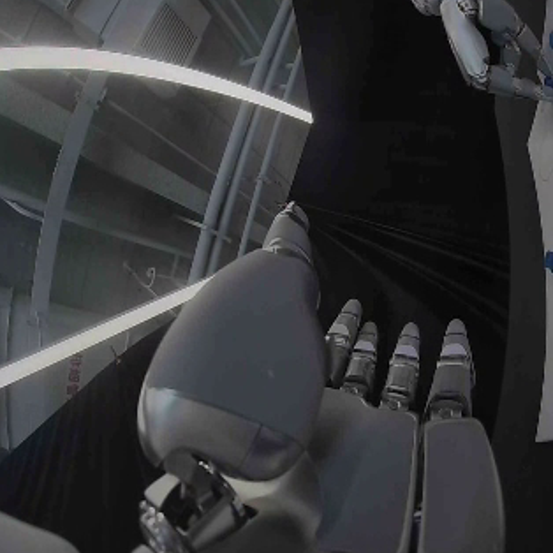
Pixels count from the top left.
Prompt: What is the Euclidean distance between the spot at pixel (434, 256) and the spot at pixel (351, 235)? (in cm) Answer in JSON.
Response: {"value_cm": 46.3}

Prompt: Estimate, in the real 3D scene, the distance from the spot at pixel (411, 53) to the spot at pixel (421, 178). (in cm) Answer in JSON.
Response: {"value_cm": 58.1}

Prompt: depth of the spot at pixel (421, 178)
(in cm) Answer in JSON.
Response: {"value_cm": 113.0}

Prompt: I'd like the distance from the camera to the spot at pixel (351, 235). (in cm) Answer in JSON.
Response: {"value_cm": 128.3}

Prompt: Given the spot at pixel (368, 62) and the spot at pixel (395, 37), return the one farther from the camera. Answer in JSON.
Response: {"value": "spot at pixel (368, 62)"}

